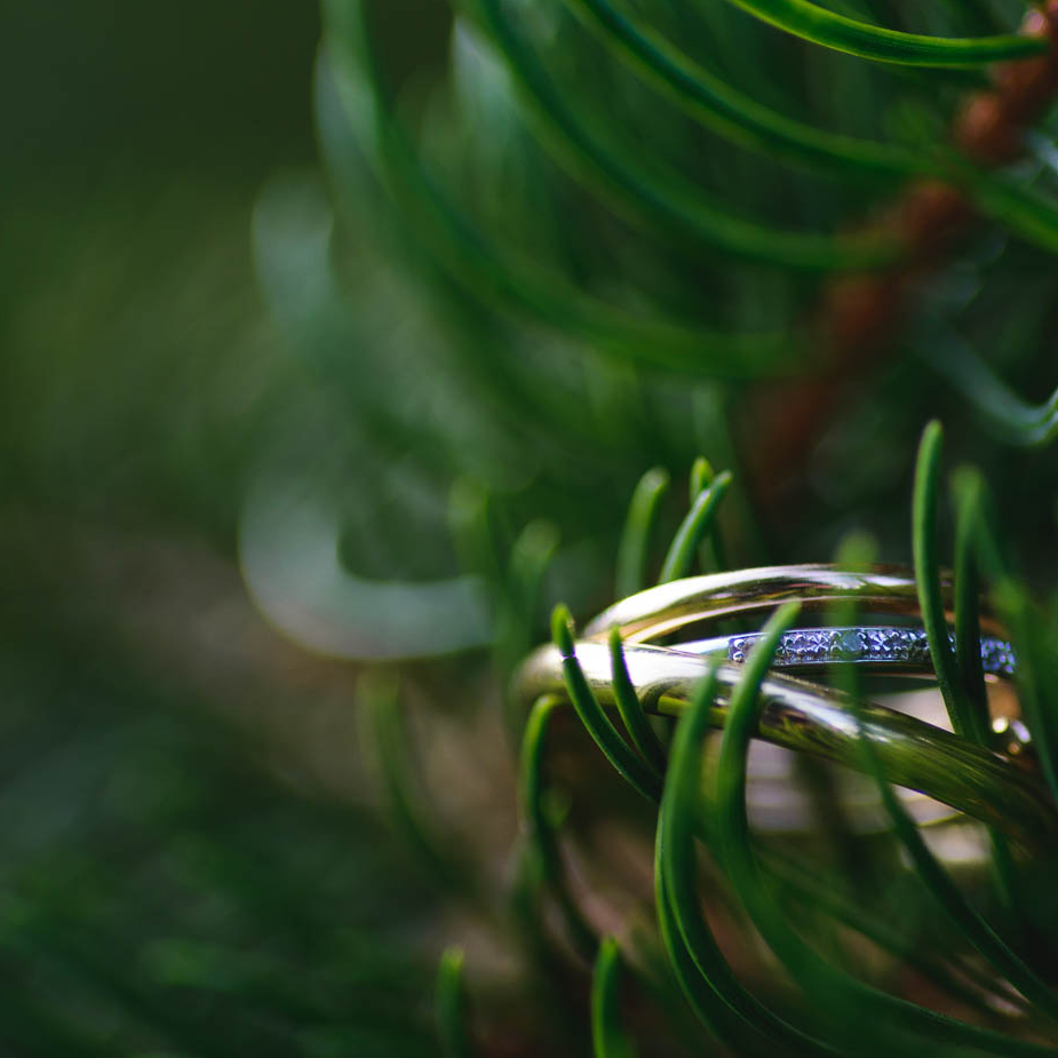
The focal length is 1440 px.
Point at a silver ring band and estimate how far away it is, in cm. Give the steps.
Position in the image: (849, 647)
Endpoints: (633, 643), (1013, 654)
Span in the image = √((1013 − 633)² + (654 − 643)²) = 380 px
True span ≈ 1.7 cm
Distance = focal length × true span / span in the image = 1440 × 1.7 / 380 = 6.4 cm
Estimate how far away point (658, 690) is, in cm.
6.1
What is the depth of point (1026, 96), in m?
0.076
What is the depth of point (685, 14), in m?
0.092
